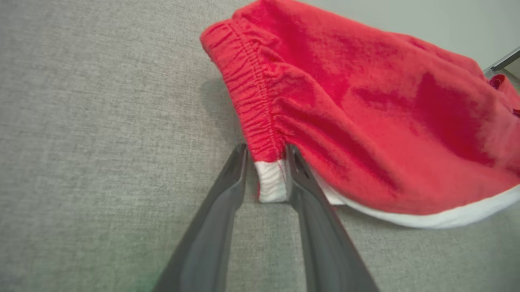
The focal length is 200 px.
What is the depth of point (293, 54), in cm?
11.4
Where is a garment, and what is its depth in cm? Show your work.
Location: (392, 114)
Opposite edges: (345, 204), (375, 28)
Size in the image = √((375 - 345)² + (204 - 28)²) = 179 px
Physical size ≈ 10.5 cm
Distance from the camera = focal length × physical size / size in the image = 200 × 10.5 / 179 = 11.7 cm
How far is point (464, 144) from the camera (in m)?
0.133
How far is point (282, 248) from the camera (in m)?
0.098
